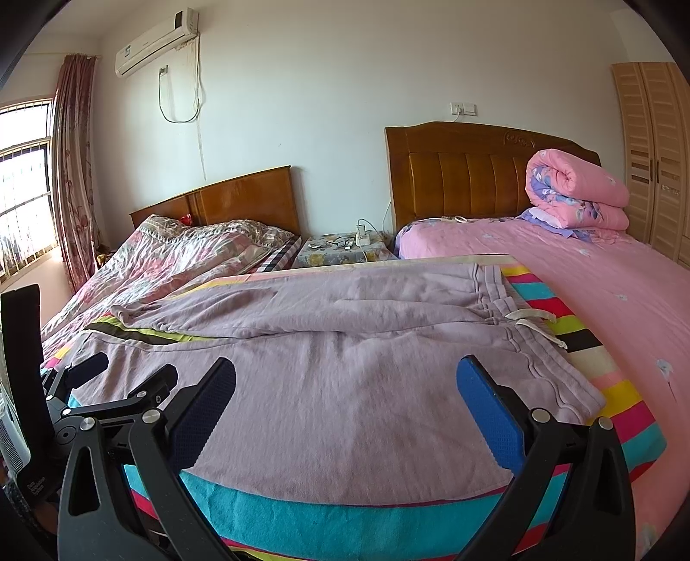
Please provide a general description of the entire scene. The photo shows a bedroom with two beds set against a pale wall and a small table between them. In the foreground, a greyish garment with a pale drawstring lies on a colorful striped cloth, with black gripper jaws on either side. A curtained window is on the left, and a tall cabinet with slatted doors stands on the right.
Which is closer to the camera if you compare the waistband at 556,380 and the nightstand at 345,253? The waistband
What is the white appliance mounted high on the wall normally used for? Cooling or heating the room
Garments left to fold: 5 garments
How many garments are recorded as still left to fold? 5 garments
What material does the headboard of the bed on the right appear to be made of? Brown wood
